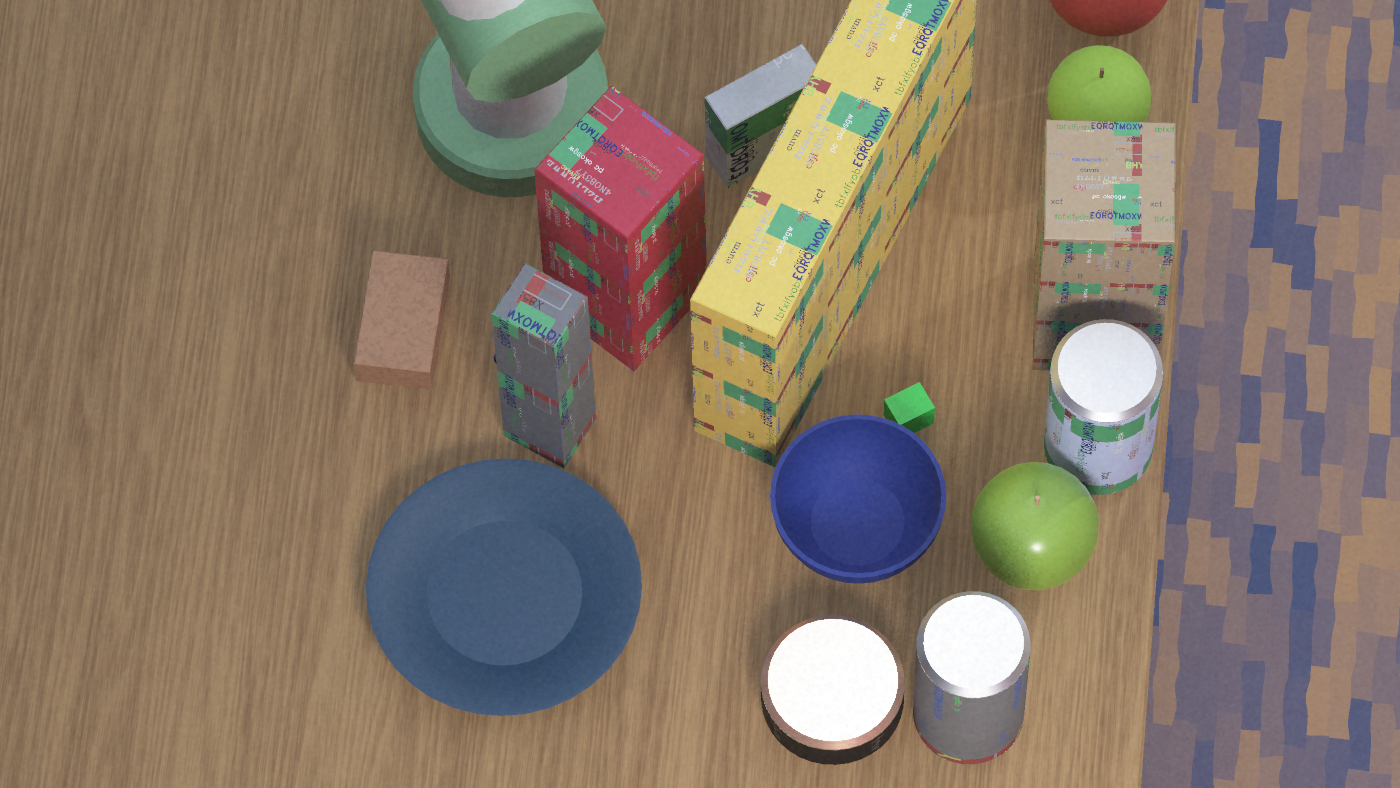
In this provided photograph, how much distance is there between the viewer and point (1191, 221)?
15.842 ft

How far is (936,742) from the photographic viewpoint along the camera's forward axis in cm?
390.9

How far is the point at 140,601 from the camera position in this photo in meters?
3.976

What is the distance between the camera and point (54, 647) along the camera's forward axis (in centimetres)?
396.5

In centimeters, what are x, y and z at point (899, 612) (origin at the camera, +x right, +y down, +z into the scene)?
(12.0, 13.1, 396.7)

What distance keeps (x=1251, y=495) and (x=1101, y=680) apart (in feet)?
2.677

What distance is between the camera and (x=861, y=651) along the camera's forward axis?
392.1 centimetres

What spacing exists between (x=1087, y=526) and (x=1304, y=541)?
0.828m

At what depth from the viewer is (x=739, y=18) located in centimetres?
412.3

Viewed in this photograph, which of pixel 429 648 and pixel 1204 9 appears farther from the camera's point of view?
pixel 1204 9

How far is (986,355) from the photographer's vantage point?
403.2cm

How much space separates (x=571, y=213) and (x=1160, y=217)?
0.345 m

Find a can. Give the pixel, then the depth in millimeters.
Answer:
[1103, 404], 3886 millimeters

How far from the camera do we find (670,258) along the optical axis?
3945 millimetres

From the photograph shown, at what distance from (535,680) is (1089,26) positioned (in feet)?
1.765

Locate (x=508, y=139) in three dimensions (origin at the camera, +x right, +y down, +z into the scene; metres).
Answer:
(-0.117, -0.156, 4.054)

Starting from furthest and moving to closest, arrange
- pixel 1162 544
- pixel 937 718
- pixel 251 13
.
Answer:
1. pixel 1162 544
2. pixel 251 13
3. pixel 937 718

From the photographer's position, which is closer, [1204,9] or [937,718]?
[937,718]
